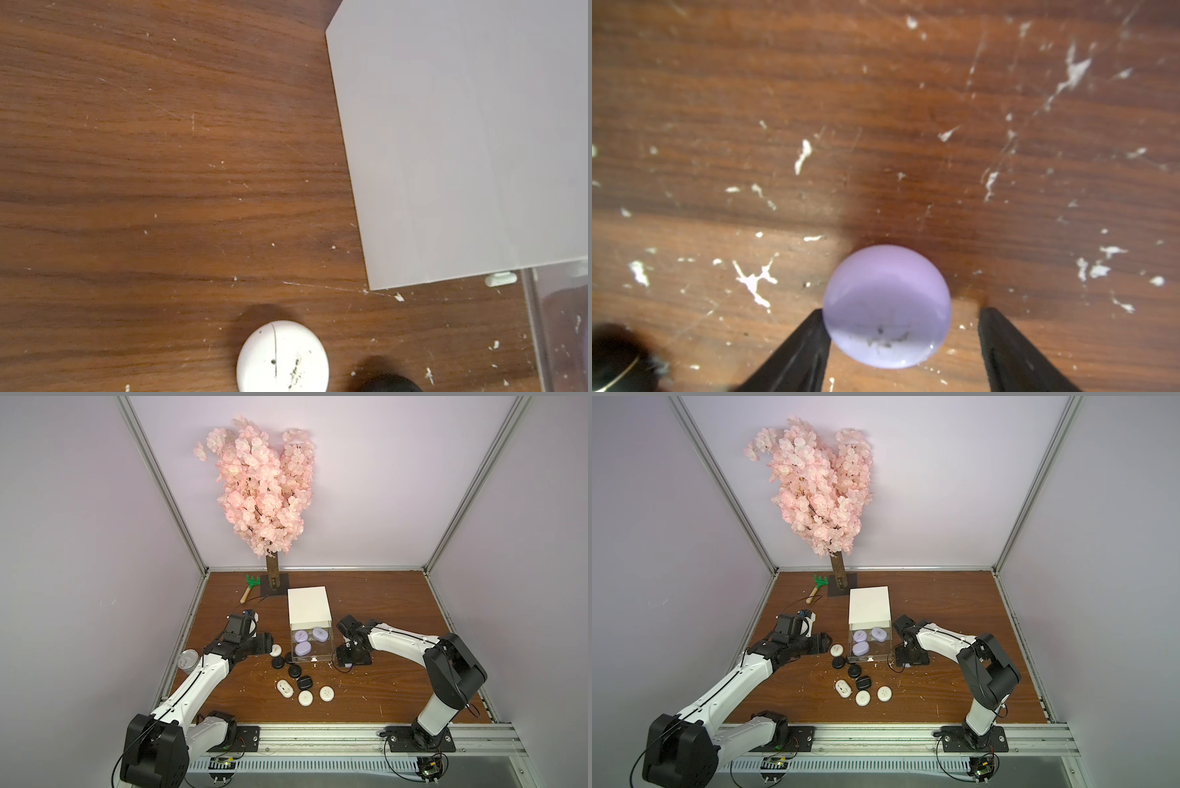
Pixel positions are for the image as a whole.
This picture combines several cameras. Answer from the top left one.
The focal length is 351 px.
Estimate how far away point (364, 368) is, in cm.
21.2
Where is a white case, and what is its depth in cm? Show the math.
Position in the image: (284, 378)
Endpoints: (236, 372), (329, 372)
Apparent size = 329 - 236 = 93 px
True size ≈ 4.9 cm
Distance from the camera = focal length × true size / apparent size = 351 × 4.9 / 93 = 18.5 cm
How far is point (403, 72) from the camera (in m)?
0.173
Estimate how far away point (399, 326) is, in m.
0.223
